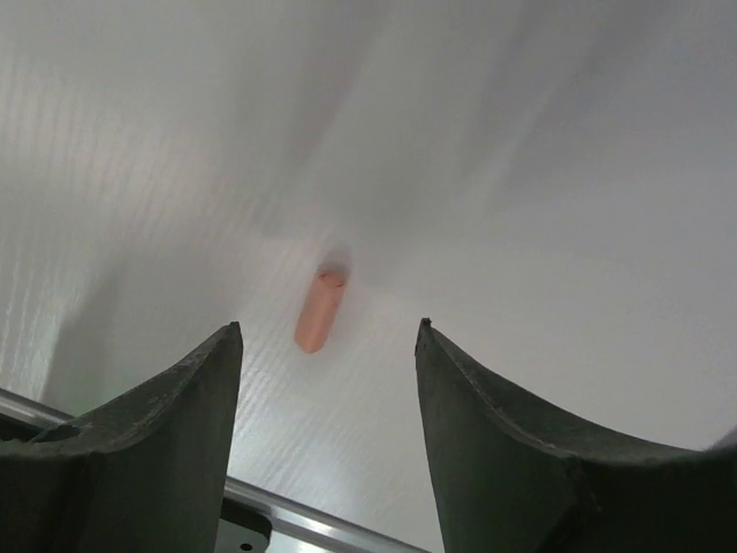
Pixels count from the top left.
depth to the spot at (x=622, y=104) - 16.1 cm.
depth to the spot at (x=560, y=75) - 15.6 cm.
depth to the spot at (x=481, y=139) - 16.5 cm.
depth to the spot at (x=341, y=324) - 19.8 cm.
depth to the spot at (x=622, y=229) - 18.2 cm.
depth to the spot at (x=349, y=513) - 25.3 cm.
